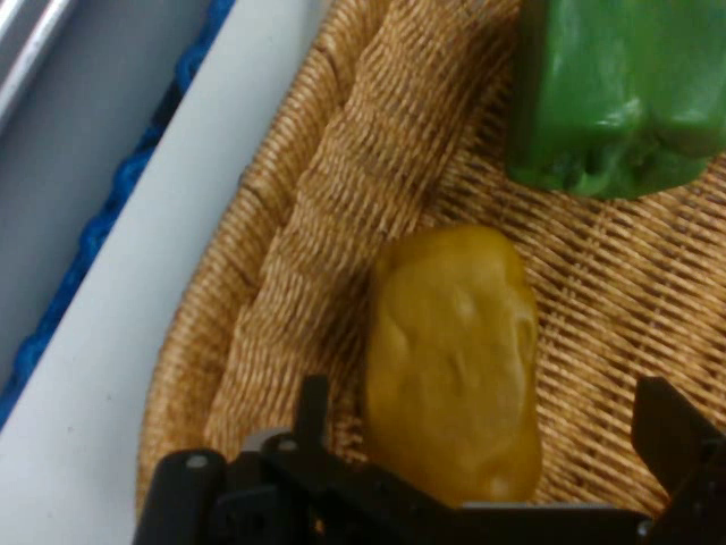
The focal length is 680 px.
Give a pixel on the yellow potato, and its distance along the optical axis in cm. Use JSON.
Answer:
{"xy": [454, 363], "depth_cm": 20.3}

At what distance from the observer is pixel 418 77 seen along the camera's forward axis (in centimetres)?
25.2

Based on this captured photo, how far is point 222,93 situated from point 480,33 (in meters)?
0.109

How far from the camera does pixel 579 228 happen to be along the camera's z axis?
0.829ft

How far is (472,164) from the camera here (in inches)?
10.13

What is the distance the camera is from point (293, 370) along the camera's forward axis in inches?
9.63

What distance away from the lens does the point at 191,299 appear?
0.682ft

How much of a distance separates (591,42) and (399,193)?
81mm

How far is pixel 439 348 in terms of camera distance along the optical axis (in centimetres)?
20.5

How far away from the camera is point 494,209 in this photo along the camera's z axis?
10.04 inches

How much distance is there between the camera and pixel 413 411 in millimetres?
203

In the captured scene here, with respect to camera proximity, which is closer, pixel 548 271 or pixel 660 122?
pixel 660 122

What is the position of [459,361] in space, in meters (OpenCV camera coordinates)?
(0.028, 0.027, 0.203)

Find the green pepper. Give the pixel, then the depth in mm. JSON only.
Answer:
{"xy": [613, 92], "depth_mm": 203}

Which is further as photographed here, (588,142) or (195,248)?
(195,248)

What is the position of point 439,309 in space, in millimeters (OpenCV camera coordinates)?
(23, 11, 207)

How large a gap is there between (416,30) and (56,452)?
21.2 cm

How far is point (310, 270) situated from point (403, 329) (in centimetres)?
5.0
